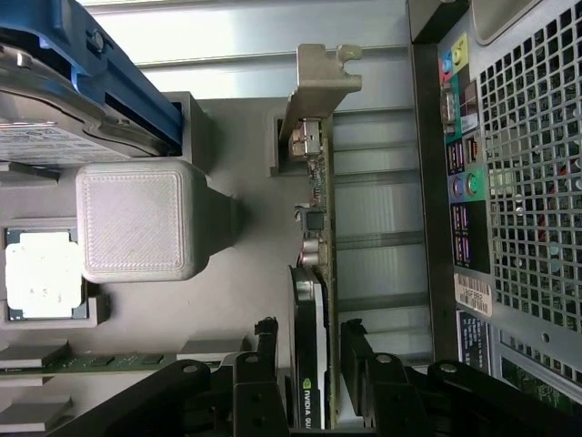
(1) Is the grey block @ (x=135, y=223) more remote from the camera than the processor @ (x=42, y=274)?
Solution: No.
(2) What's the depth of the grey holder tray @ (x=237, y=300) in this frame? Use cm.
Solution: ~22.1 cm.
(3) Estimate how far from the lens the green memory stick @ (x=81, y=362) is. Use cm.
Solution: ~20.6 cm.
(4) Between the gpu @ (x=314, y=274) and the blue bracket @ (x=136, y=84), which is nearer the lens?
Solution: The blue bracket.
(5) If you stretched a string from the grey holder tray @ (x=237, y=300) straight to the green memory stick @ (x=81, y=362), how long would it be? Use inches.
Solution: ~3.8 in.
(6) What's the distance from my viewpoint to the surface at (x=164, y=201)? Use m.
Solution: ~0.082 m.
